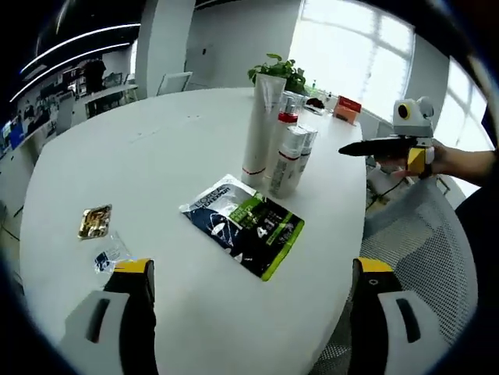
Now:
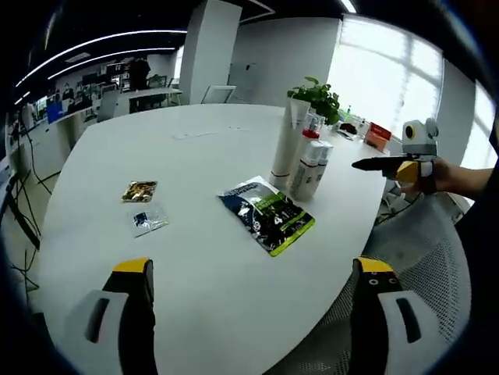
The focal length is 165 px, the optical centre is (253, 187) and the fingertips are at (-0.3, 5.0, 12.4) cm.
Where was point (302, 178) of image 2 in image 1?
[284, 173]
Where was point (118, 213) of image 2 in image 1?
[77, 256]
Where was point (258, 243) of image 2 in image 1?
[244, 267]
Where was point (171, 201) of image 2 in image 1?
[131, 230]
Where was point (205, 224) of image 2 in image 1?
[175, 255]
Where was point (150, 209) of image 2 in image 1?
[109, 246]
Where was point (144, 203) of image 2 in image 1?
[102, 238]
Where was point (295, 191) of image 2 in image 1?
[275, 189]
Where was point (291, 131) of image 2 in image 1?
[265, 117]
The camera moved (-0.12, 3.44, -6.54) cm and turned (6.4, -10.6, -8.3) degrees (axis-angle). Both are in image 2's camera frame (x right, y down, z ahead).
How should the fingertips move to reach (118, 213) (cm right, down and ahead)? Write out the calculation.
Match in image 1: (77, 256)
Lens distortion: too large to triangulate
Depth: about 21.8 cm
Right of the camera: about -24.1 cm
Down from the camera: about 4.7 cm
Offset = (right, down, depth) - fingertips = (-24.1, 4.7, 21.8) - (-0.3, 5.0, 12.4) = (-23.8, -0.3, 9.4) cm
Would the fingertips close on that exact spot? no
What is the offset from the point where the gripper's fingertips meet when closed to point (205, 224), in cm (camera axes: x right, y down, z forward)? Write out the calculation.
Match in image 1: (175, 255)
Lens distortion: too large to triangulate
Depth: about 24.9 cm
Right of the camera: about -7.6 cm
Down from the camera: about 5.9 cm
Offset = (right, down, depth) - fingertips = (-7.6, 5.9, 24.9) - (-0.3, 5.0, 12.4) = (-7.3, 0.9, 12.5) cm
Would the fingertips close on that exact spot? no
